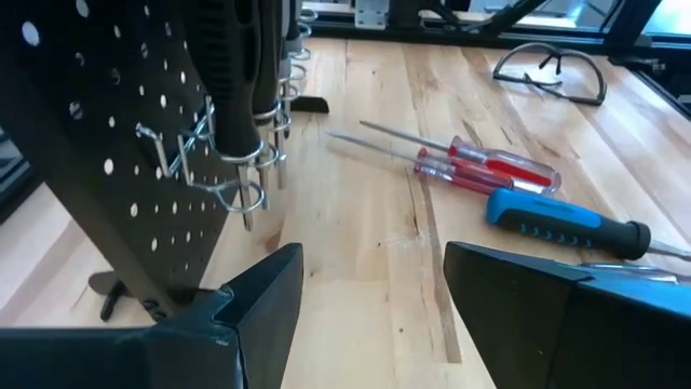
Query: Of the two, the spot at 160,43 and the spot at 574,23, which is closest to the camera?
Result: the spot at 160,43
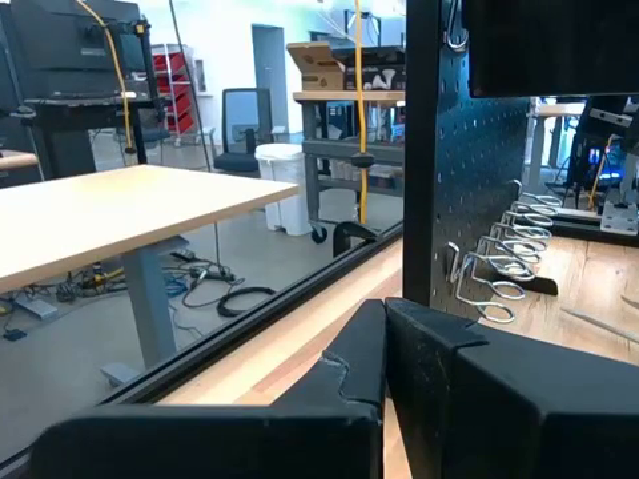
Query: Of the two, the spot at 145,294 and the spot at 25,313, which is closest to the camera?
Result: the spot at 145,294
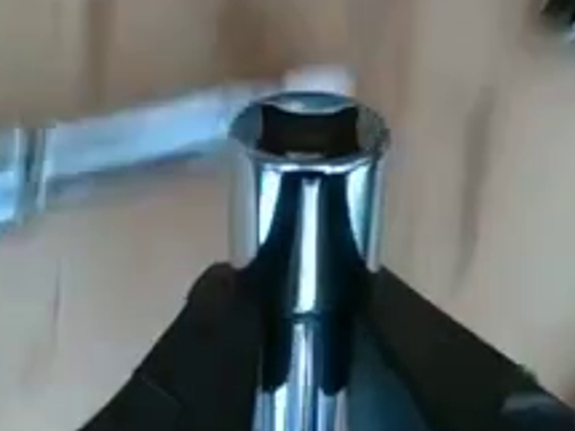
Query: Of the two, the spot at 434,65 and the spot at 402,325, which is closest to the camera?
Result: the spot at 402,325
